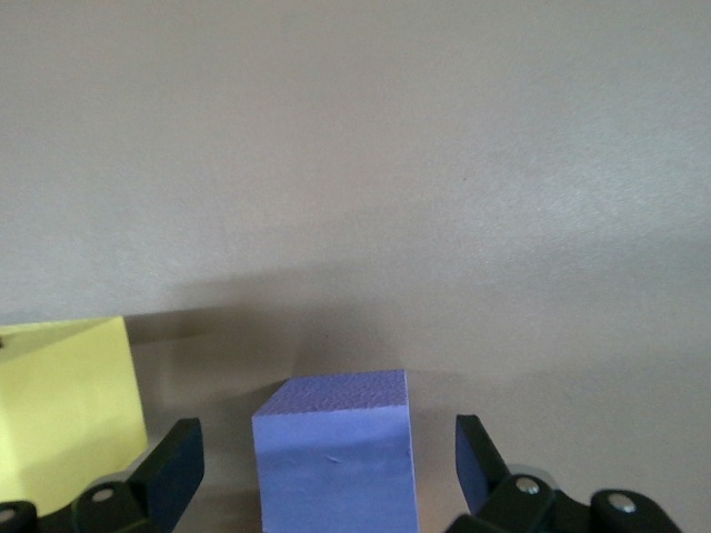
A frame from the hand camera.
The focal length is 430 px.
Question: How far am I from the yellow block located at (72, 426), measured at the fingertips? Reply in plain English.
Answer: From the fingertips, the distance to the yellow block located at (72, 426) comes to 8.9 cm.

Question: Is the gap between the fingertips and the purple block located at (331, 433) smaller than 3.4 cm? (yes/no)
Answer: Yes

